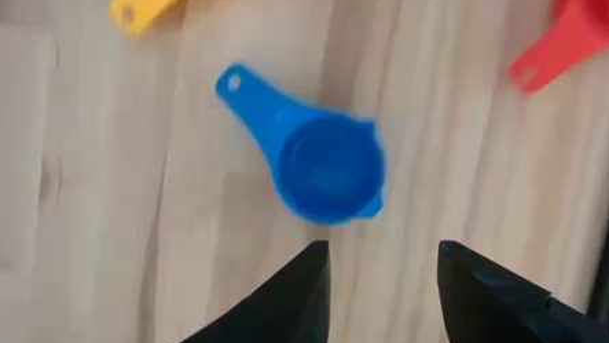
[request] From where this photo was taken, how far away is pixel (x=509, y=232)?
[reply] roughly 379 mm
[request] At what distance from the camera does pixel (x=569, y=229) appear?
[reply] roughly 380 mm
[request] If I'm looking through this camera, how far away is pixel (x=465, y=141)?
[reply] roughly 368 mm
[request] For this image, determine the depth of pixel (x=178, y=128).
[reply] roughly 363 mm
[request] How far does pixel (x=187, y=303) lie from the point of view of this shot?
[reply] roughly 382 mm
[request] How much distance separates the camera from pixel (x=55, y=222)?
[reply] roughly 371 mm
